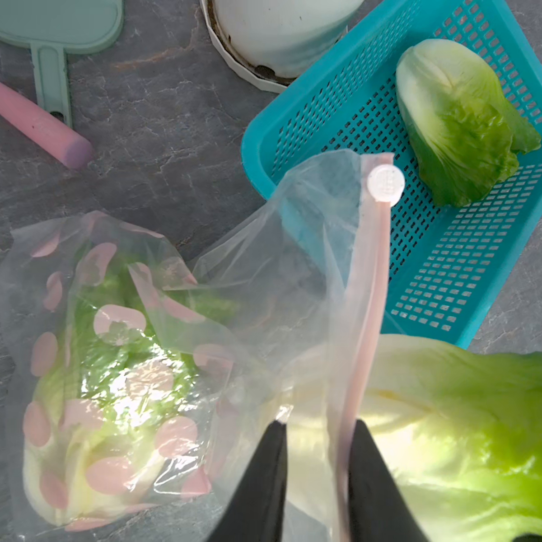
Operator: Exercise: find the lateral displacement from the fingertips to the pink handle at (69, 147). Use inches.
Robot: left by 7.3 in
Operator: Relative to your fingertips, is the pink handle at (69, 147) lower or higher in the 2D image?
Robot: higher
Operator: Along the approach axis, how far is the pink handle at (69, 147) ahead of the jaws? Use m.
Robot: 0.188 m
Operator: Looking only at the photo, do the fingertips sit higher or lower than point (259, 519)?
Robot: higher
